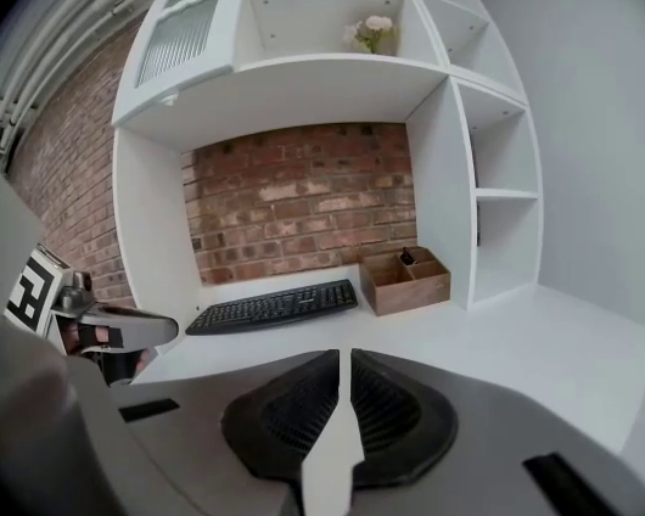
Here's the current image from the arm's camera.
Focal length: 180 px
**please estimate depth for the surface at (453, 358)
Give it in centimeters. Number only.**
22.1

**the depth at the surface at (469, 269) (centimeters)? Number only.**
31.1

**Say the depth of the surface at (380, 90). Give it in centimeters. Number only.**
31.5

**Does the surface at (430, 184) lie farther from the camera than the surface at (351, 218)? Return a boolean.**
False

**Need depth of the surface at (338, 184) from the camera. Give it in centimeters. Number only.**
56.4

